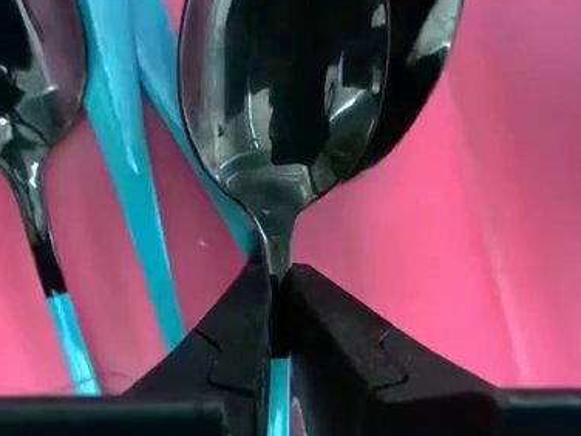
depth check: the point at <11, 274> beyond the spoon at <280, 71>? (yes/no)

Yes.

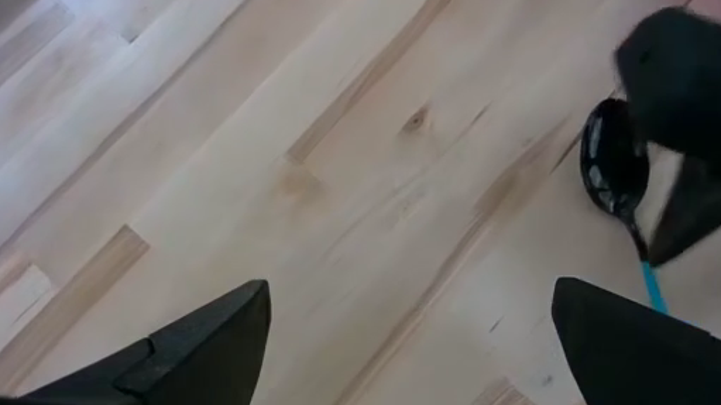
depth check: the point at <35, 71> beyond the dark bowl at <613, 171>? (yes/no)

Yes.

